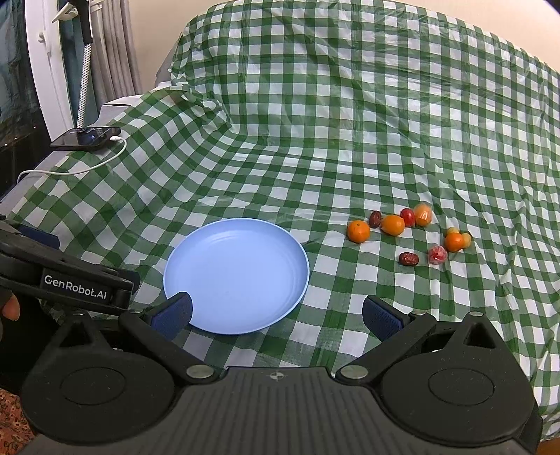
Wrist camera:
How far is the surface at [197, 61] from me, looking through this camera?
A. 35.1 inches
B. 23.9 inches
B
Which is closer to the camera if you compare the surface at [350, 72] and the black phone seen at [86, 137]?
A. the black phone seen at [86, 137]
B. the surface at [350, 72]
A
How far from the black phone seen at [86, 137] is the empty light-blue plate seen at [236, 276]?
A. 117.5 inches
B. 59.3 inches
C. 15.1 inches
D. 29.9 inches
C
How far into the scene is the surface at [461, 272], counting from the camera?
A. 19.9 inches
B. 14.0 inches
B
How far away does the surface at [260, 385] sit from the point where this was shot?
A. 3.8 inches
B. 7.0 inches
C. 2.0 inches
C
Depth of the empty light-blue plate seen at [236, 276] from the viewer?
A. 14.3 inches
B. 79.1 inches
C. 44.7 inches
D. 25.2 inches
A
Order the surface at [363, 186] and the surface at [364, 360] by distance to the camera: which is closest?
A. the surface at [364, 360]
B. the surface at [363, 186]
A
